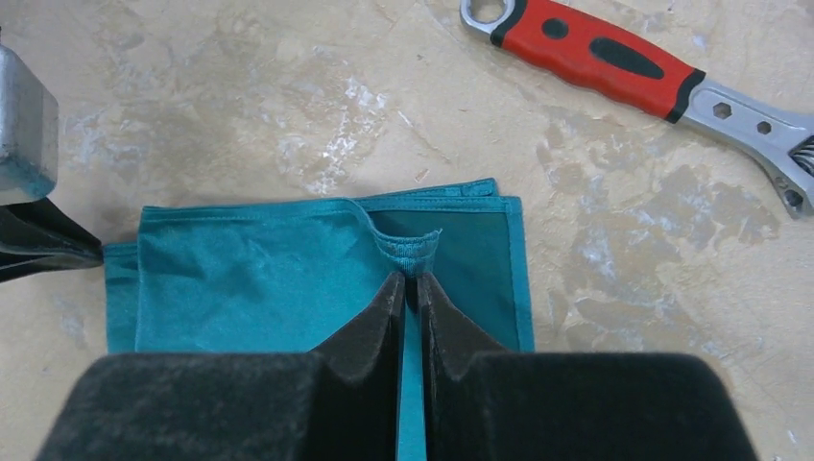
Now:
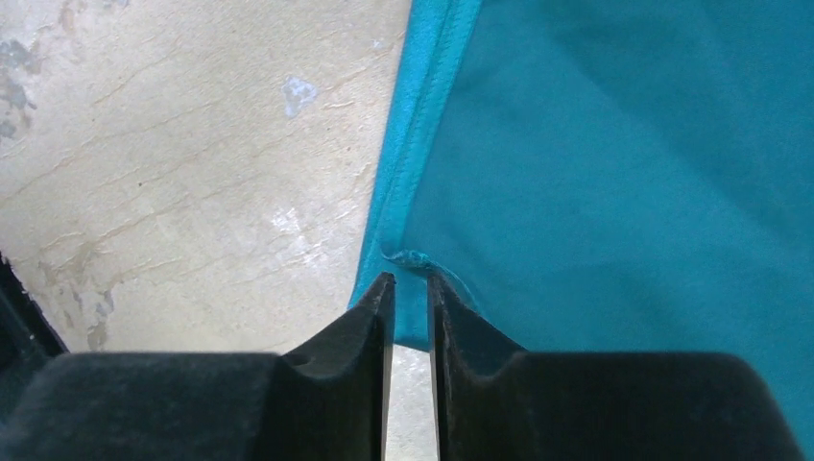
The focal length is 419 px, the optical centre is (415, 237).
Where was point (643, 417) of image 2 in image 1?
on the gripper
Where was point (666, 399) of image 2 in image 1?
on the gripper
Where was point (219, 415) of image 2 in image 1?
on the gripper
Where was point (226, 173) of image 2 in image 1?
out of view
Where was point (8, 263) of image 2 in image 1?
out of view
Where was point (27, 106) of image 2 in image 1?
out of view
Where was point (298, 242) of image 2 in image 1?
out of view
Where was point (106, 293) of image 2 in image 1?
out of view
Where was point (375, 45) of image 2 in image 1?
hidden
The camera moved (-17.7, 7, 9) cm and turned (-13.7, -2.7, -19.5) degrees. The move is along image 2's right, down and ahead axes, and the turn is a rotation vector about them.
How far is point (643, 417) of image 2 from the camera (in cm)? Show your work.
Match in image 1: it moves with the camera, so can't triangulate
Depth ≈ 3.1 cm
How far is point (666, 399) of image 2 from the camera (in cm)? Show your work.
Match in image 1: it moves with the camera, so can't triangulate
Depth ≈ 3.2 cm
